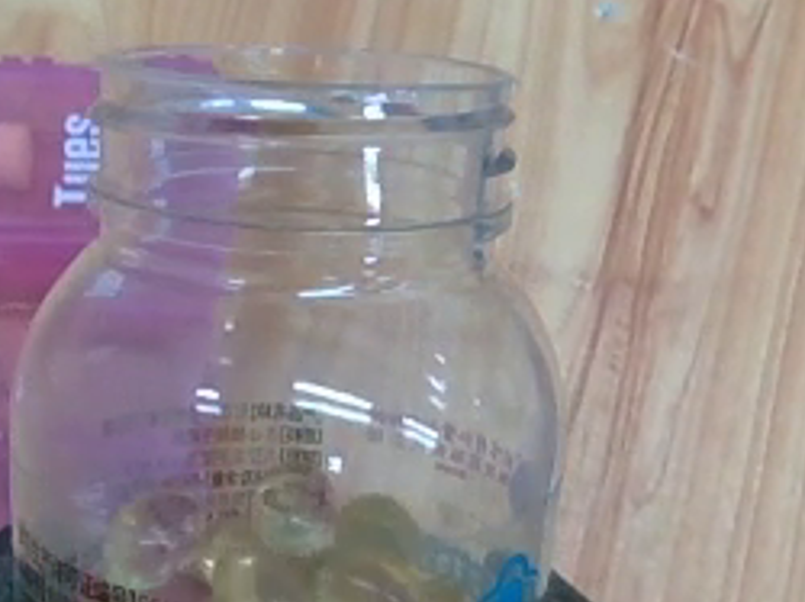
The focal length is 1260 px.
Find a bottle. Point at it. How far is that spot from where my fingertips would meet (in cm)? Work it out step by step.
Where the fingertips would meet: at (277, 570), depth ≈ 14.9 cm
Bottle: at (288, 384), depth ≈ 10.1 cm
Ahead = object depth - fingertip depth = 10.1 - 14.9 = -4.8 cm
Right of the fingertips ≈ 0.1 cm
Down from the fingertips ≈ -2.1 cm
Total distance = √(ahead² + right² + down²) = √((-4.8)² + 0.1² + (-2.1)²) = 5.2 cm
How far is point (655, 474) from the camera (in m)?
0.204
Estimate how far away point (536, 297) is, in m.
0.208
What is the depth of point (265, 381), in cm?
10.1
